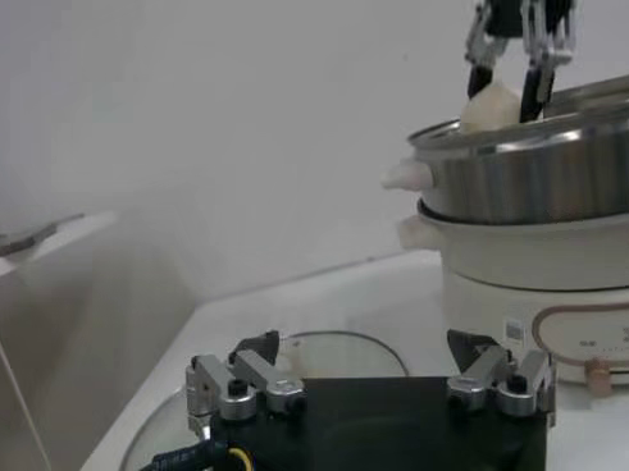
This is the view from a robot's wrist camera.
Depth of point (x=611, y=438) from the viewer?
10.8 inches.

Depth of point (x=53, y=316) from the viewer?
32.2 inches.

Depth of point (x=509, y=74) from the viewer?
26.2 inches.

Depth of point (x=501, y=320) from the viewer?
13.7 inches.

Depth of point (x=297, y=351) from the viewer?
20.1 inches.

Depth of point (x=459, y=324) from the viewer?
16.2 inches.

